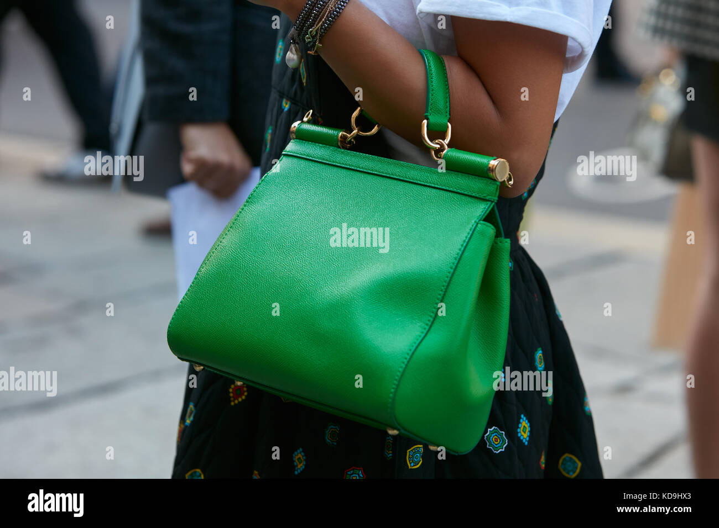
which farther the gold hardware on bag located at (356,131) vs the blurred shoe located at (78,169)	The blurred shoe.
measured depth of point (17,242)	9.7 feet.
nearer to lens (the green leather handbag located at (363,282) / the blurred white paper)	The green leather handbag.
